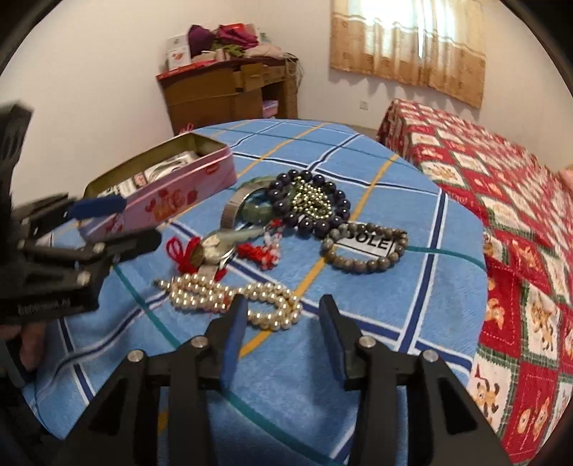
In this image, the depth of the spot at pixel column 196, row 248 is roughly 6.6 in.
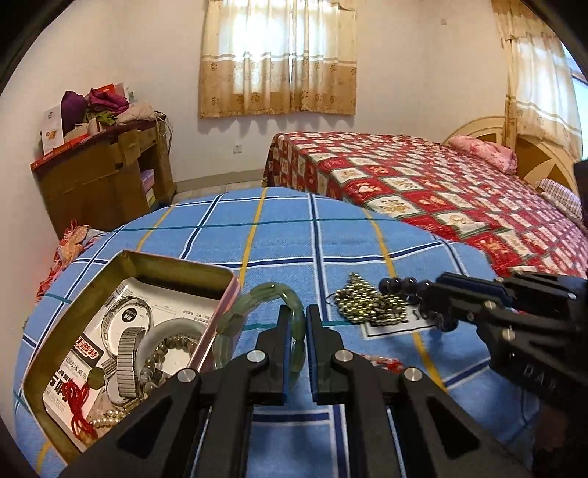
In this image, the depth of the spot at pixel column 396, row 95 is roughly 73.7 in.
